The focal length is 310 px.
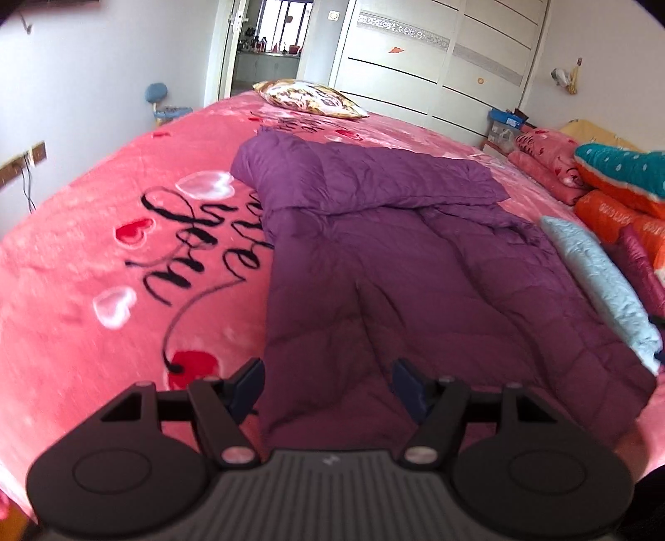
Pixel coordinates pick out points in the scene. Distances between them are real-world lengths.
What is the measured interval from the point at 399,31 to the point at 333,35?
547 mm

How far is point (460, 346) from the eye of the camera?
239 millimetres

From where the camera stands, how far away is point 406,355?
226 mm

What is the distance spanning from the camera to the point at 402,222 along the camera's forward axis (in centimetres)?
37.7

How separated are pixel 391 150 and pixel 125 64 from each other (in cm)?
175.9

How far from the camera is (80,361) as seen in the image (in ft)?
0.573

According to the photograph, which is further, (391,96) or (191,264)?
(391,96)

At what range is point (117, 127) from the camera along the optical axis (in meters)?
1.292

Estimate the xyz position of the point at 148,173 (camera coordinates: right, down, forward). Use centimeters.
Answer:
(-27.9, -18.2, 39.7)

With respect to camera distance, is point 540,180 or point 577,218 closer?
point 577,218

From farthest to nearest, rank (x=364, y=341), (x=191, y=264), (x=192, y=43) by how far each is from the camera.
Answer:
(x=192, y=43), (x=191, y=264), (x=364, y=341)

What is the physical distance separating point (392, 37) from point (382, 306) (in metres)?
2.405

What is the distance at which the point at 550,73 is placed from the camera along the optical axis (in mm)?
1476

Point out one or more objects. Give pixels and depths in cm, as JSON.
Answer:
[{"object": "large purple quilted garment", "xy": [415, 267], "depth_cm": 31.2}, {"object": "pink bed cover", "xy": [83, 270], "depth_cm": 23.7}, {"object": "patterned pillow", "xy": [307, 97], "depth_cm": 89.8}]

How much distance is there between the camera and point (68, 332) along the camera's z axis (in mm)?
187

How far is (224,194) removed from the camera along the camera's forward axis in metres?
0.391

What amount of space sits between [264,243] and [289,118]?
0.625 meters

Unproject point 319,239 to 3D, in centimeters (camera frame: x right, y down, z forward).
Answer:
(-0.9, -5.1, 31.1)
